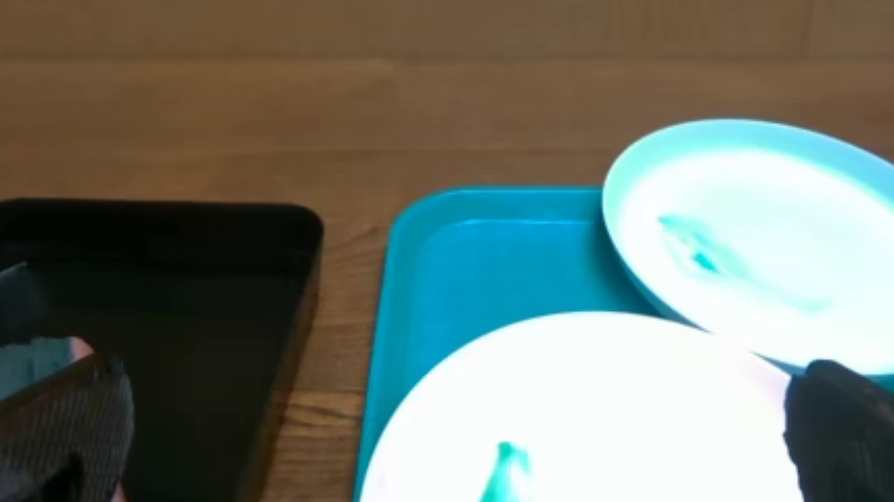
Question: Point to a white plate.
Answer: (631, 421)

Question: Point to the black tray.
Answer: (160, 304)

